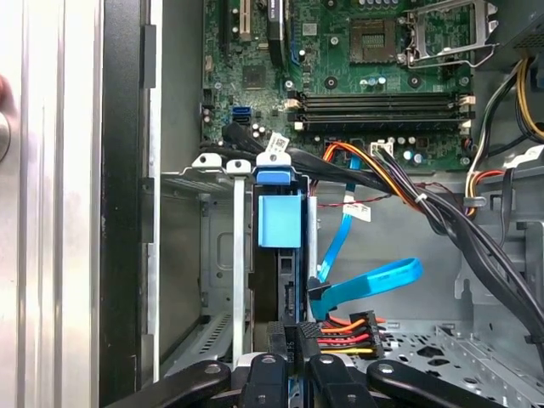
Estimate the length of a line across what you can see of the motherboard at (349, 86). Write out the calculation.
Real size ≈ 24.4 cm
Edges: (203, 86), (472, 86)
Size in the image = 472 - 203 = 269 px
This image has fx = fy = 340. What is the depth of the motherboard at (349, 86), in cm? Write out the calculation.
Distance from the camera = focal length × real size / size in the image = 340 × 24.4 / 269 = 30.8 cm
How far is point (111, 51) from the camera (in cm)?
16.0
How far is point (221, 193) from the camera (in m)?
0.318
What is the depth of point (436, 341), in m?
0.288
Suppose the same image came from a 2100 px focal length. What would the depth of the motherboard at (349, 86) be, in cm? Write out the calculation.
Distance from the camera = focal length × real size / size in the image = 2100 × 24.4 / 269 = 190.5 cm
